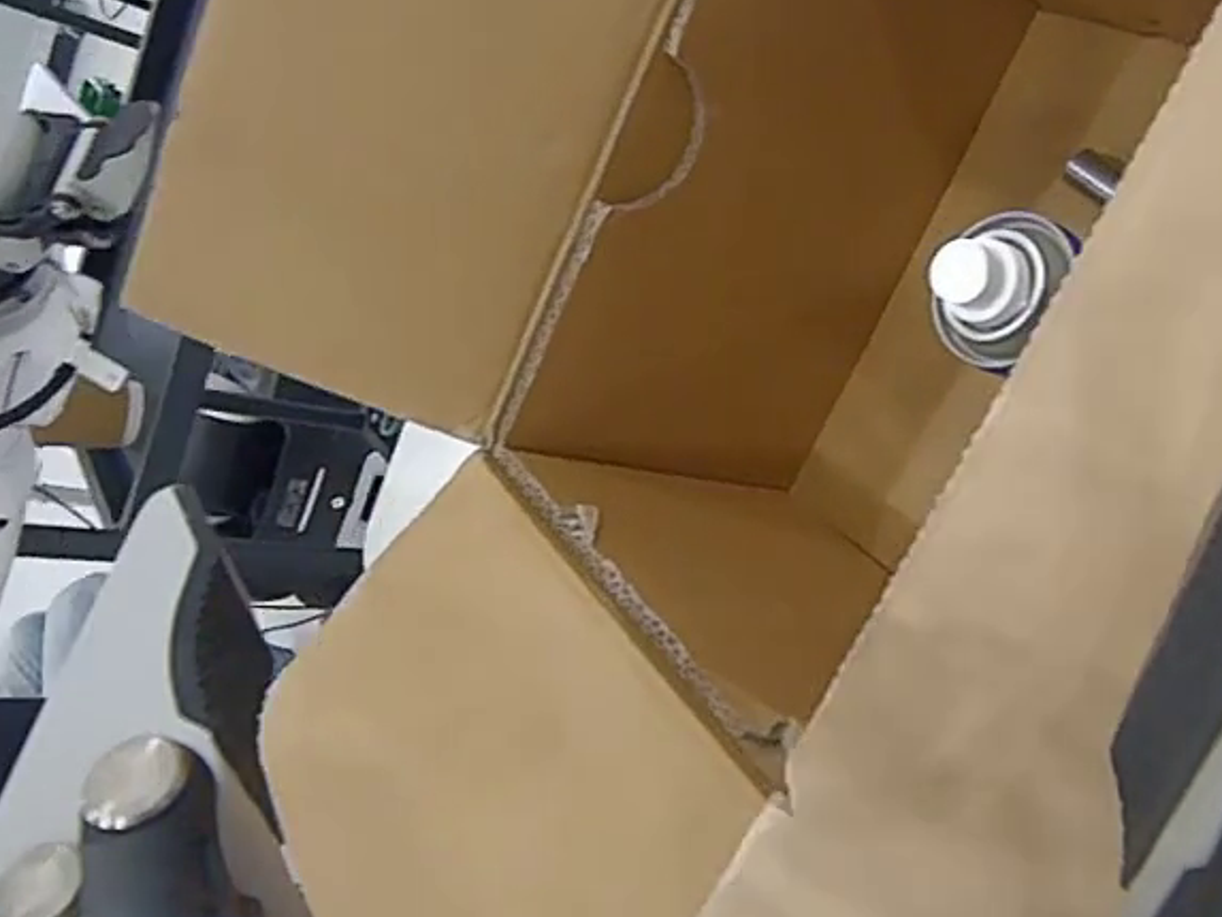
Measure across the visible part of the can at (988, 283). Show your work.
Real size ~ 4.2 cm
Edge pixels: (949, 350), (1031, 213)
Size in the image = sqrt((1031 - 949)**2 + (350 - 213)**2) = 160 px
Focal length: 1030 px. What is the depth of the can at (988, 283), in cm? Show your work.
Depth = focal length * real size / size in the image = 1030 * 4.2 / 160 = 27.0 cm
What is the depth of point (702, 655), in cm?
26.7
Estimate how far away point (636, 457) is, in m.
0.381
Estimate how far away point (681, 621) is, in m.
0.280
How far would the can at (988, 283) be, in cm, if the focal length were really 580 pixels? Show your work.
Depth = focal length * real size / size in the image = 580 * 4.2 / 160 = 15.2 cm
